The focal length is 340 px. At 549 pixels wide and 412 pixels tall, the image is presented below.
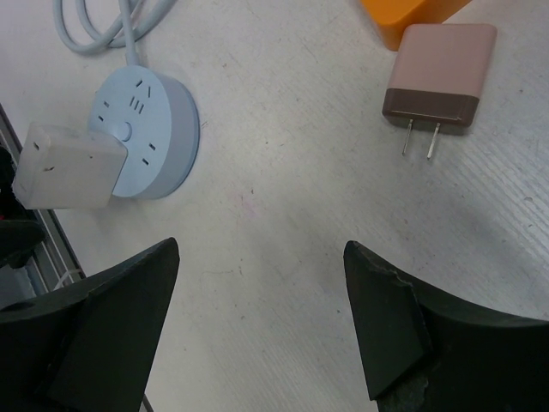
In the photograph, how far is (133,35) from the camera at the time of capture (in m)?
0.275

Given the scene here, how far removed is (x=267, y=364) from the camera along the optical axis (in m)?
0.230

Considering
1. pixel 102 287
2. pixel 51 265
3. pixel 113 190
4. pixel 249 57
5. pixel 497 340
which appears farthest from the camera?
pixel 51 265

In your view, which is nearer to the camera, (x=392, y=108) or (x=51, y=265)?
(x=392, y=108)

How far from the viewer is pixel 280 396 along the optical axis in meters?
0.224

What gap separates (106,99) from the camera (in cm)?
26.7

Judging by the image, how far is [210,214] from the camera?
253mm

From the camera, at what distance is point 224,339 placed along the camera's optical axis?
248 millimetres

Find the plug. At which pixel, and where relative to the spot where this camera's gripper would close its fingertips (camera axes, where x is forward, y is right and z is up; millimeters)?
(63, 168), offset (73, -135, 45)

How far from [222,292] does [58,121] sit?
270mm

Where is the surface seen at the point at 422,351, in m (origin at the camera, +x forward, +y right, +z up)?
(0.072, 0.032, -0.030)

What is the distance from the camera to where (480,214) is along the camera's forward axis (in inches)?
6.57

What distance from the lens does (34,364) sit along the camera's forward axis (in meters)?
0.062

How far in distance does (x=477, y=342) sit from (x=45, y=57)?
46.4 cm

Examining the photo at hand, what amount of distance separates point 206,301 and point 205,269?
0.080 feet

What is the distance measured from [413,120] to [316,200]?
7.4cm

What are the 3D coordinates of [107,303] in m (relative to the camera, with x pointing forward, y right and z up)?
(0.089, -0.044, -0.025)

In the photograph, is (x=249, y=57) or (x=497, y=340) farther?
(x=249, y=57)

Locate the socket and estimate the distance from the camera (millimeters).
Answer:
(155, 129), 240 millimeters

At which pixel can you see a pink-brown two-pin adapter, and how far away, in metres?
[439, 81], 0.152 metres
